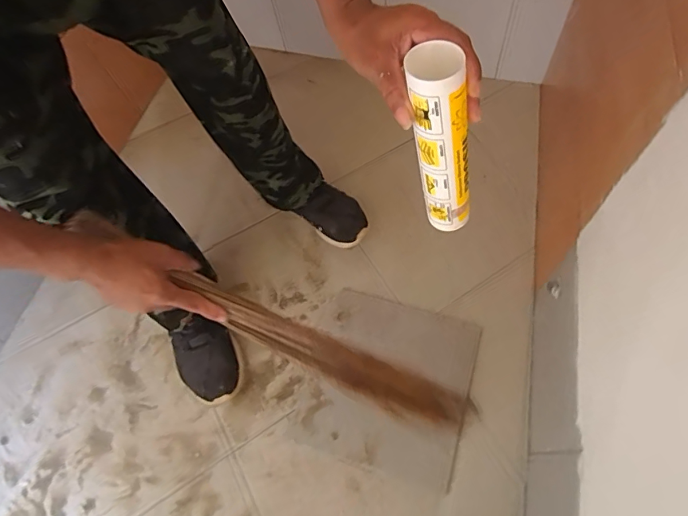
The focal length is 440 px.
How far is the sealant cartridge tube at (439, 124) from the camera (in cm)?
44.3
